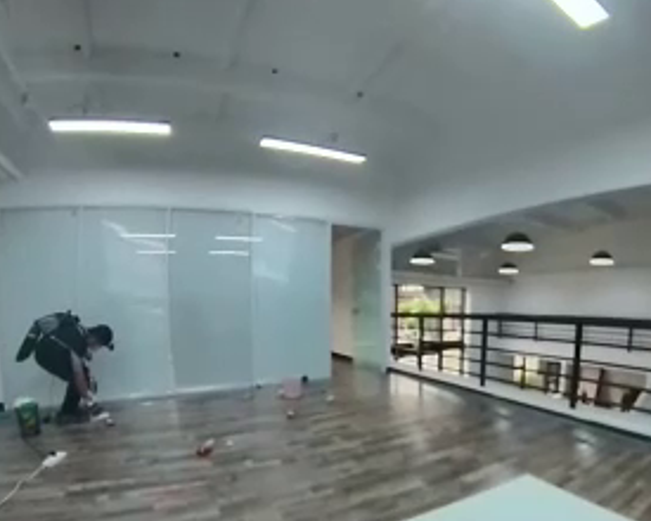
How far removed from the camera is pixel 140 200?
4.31 metres

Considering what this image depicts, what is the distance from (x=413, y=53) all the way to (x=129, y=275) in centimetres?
372.9

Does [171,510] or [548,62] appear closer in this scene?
[171,510]

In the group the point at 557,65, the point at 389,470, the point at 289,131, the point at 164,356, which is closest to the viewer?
the point at 389,470

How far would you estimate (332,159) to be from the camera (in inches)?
206.41

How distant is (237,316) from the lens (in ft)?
14.82

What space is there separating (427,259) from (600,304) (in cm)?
252.3

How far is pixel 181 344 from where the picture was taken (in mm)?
4230

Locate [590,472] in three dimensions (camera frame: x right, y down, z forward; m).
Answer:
(1.541, 1.198, 1.472)

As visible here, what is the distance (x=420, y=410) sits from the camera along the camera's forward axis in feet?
9.98

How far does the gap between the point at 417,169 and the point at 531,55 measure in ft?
7.21

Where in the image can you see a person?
(62,358)

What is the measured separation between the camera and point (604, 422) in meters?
2.08

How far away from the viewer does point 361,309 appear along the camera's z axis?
5.68 meters

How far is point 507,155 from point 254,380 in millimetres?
3912

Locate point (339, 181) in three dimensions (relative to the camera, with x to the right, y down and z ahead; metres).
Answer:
(0.180, -1.108, 5.248)

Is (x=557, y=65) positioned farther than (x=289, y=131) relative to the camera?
No

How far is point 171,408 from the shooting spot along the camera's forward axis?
11.471ft
